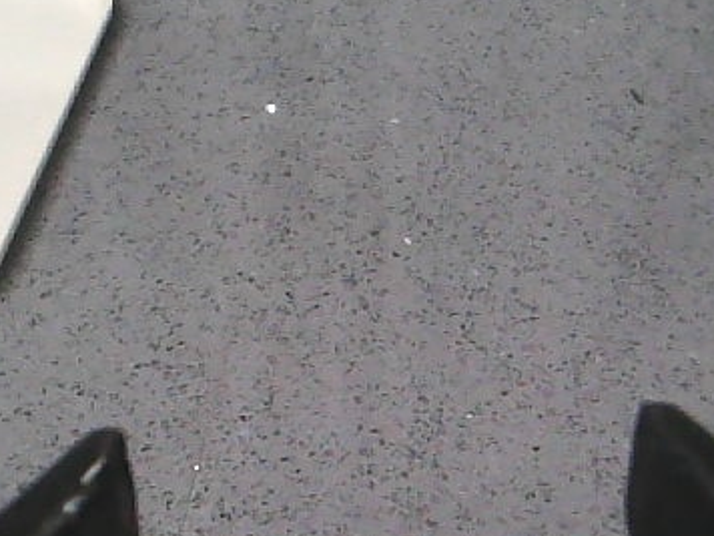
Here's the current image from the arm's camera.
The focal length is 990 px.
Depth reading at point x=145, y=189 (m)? The depth is 0.426 m.
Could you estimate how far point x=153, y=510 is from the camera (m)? It's about 0.341 m away.
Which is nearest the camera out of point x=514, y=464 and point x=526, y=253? Point x=514, y=464 is the nearer one.
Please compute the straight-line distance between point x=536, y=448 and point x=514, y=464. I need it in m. About 0.011 m.
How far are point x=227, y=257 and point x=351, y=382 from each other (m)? The distance is about 0.077 m.
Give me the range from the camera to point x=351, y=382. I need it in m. Point x=351, y=382 sits about 0.376 m away.
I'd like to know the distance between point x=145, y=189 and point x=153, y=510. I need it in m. Somewhere around 0.145 m.
